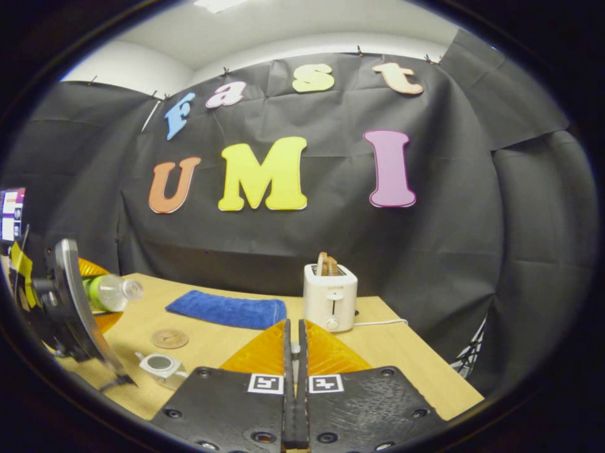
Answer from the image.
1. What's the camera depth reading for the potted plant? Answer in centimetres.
Not visible
2. Of the spot at [144, 296] and the spot at [159, 246], which is a longer way from the camera?
spot at [159, 246]
3. Estimate the camera's range to the towel. Answer in centimetres.
53.0
4. Say the depth of the spot at [200, 345]. Answer in centimetres.
33.5
